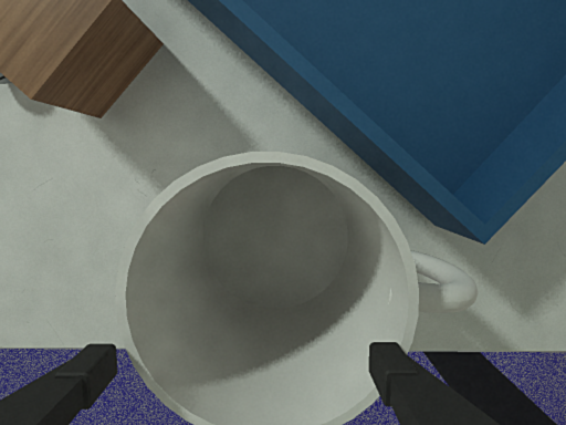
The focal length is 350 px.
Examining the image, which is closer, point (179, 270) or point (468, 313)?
point (179, 270)

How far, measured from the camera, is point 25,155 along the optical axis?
19.6 cm

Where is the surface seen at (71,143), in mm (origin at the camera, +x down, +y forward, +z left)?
(-39, 195, 119)

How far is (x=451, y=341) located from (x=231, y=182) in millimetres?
161

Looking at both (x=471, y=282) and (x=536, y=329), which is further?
(x=536, y=329)

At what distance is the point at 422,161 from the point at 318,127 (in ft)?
0.198

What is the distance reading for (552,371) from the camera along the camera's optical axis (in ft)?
3.008

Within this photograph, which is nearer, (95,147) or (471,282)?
(471,282)

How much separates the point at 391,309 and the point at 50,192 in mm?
193

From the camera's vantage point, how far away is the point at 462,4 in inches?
7.18

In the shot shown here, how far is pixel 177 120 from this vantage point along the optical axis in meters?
0.193

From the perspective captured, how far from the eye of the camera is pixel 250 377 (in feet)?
0.438

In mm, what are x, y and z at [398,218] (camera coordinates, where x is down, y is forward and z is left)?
(3, 200, -66)

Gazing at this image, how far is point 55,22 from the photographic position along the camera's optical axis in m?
0.136

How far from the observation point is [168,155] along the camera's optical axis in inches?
7.70

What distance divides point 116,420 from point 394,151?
1104mm

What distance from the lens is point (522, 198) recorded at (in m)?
0.148
